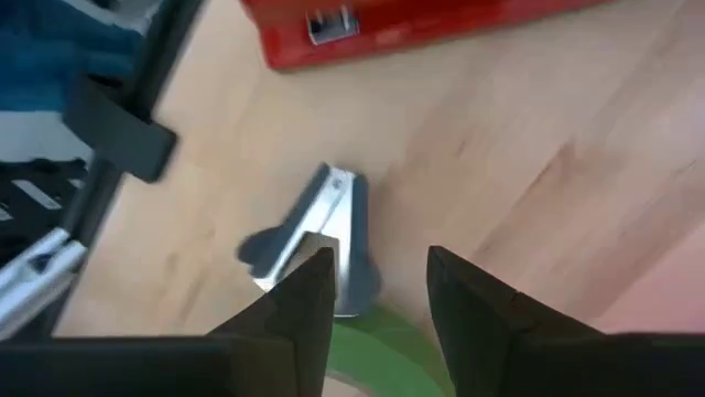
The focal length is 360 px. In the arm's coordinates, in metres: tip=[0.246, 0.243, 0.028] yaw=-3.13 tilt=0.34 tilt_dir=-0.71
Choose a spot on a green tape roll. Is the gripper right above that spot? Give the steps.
Green tape roll: pixel (382, 354)
Where the gripper would land: (398, 235)
Error right in the picture ~ -0.002 m
Error up in the picture ~ -0.038 m
Picture right, in the arm's axes = (cos(yaw), sin(yaw)) = (cos(-3.13), sin(-3.13)) = (-1.000, -0.012)
Picture up, in the arm's axes = (-sin(yaw), cos(yaw)) = (0.012, -1.000)
Move = error right * picture right + error up * picture up = -0.002 * (-1.000, -0.012) + (-0.038) * (0.012, -1.000) = (0.002, 0.038) m
Target = tip + move = (0.246, 0.243) + (0.002, 0.038) = (0.248, 0.281) m
Distance to move = sqrt(0.002**2 + 0.038**2) = 0.038 m
Lined up (within 0.02 m)? 0.038 >= 0.02, so no
